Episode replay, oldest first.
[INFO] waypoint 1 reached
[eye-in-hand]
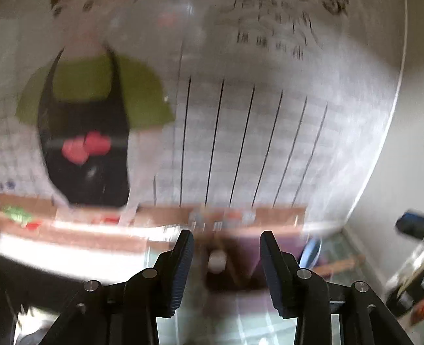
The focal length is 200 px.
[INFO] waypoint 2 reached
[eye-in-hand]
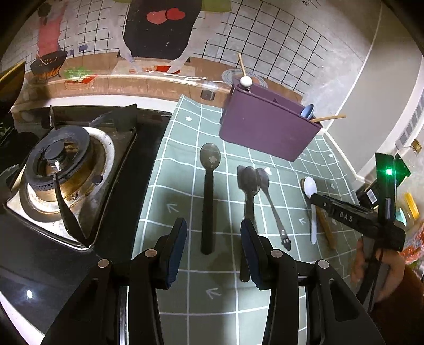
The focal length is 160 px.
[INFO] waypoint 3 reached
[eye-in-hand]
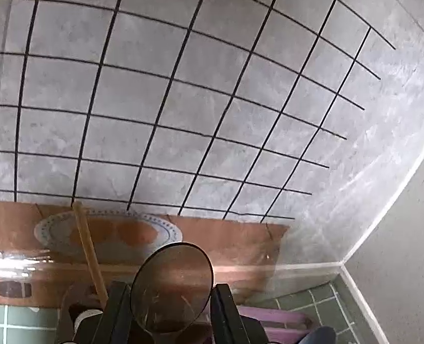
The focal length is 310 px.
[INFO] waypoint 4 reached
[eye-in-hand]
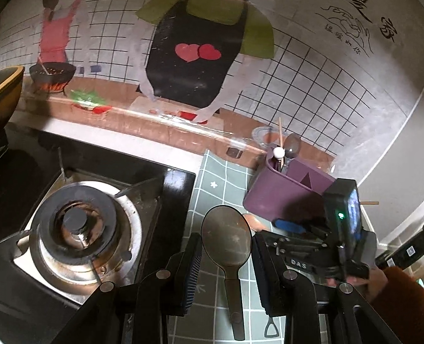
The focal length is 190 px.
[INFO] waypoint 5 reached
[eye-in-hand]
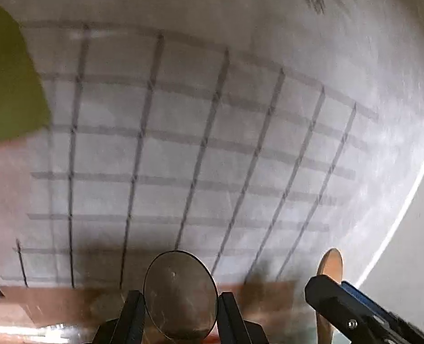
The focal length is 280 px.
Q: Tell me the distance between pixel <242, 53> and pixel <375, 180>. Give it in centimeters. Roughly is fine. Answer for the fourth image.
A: 47
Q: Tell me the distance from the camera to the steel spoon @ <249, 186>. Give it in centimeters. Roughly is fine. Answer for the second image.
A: 24
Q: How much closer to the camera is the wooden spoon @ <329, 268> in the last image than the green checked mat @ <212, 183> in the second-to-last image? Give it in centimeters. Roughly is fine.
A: 21
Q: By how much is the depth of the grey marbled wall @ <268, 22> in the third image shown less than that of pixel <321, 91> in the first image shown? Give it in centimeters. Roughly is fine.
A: 8
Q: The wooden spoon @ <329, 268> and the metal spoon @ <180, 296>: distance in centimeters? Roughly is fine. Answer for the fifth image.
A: 9
